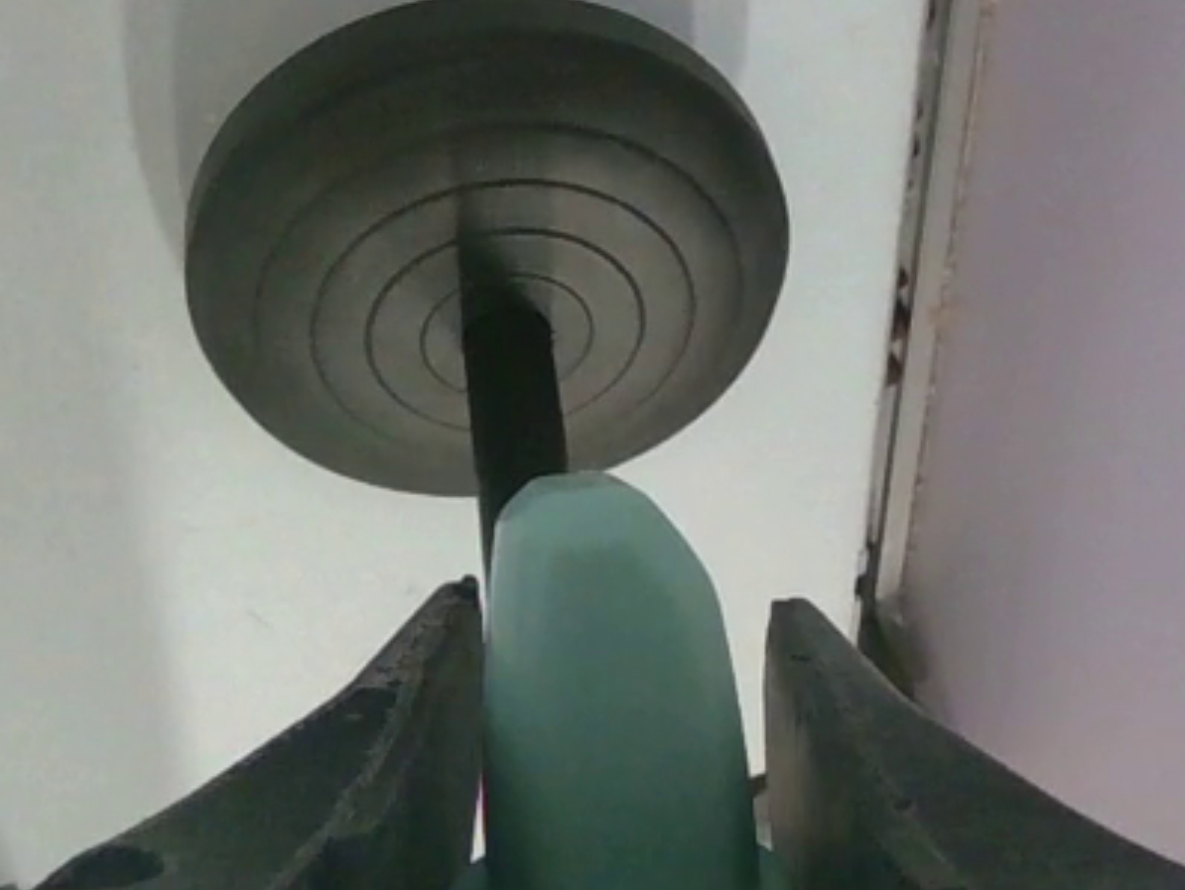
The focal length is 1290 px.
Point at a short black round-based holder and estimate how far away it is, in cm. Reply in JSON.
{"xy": [486, 189], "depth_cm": 22.2}
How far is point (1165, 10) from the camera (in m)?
0.284
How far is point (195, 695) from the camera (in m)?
0.294
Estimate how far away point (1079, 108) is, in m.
0.311
